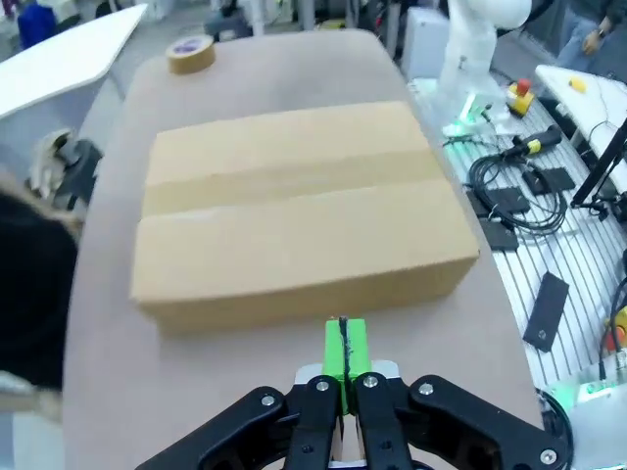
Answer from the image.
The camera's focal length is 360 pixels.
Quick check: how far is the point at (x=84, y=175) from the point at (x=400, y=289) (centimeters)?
146.9 centimeters
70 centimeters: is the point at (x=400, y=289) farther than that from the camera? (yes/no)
no
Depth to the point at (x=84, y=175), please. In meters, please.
I'd say 1.315 meters.
